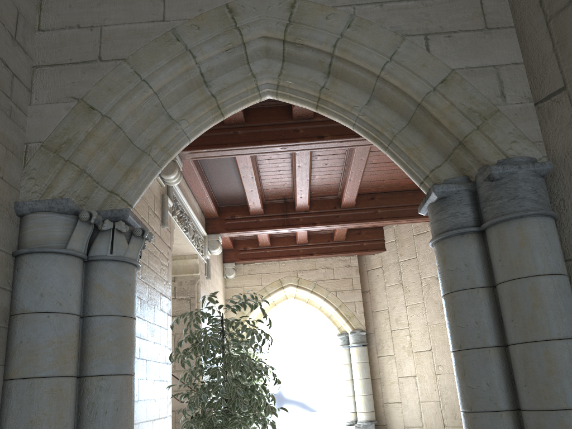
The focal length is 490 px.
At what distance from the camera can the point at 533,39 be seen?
2.15 metres

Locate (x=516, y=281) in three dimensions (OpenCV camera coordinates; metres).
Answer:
(0.86, 0.16, 1.84)

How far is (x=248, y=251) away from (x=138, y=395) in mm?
4613

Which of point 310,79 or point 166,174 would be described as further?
point 166,174

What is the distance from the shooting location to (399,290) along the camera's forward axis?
745cm

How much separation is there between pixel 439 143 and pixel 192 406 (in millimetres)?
2081

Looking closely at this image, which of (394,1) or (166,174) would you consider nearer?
(394,1)

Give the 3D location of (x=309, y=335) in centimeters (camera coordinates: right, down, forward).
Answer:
(45, 185, 936)

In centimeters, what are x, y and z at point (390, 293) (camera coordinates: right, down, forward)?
(160, 85, 755)

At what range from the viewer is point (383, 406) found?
24.1 feet

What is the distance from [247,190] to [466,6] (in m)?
3.65

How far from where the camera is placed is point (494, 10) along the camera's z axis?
219 cm

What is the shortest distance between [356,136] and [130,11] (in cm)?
231

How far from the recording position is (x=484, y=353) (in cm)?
190

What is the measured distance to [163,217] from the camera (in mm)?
4209

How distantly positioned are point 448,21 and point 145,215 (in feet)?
8.17

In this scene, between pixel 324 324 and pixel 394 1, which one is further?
pixel 324 324

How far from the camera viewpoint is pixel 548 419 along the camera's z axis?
1.69 meters

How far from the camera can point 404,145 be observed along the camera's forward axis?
2185 millimetres

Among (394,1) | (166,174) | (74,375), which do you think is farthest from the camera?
(166,174)

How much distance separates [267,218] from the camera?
6.37 meters

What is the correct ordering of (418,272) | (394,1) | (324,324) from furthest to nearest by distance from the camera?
1. (324,324)
2. (418,272)
3. (394,1)

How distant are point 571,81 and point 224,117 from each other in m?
1.48
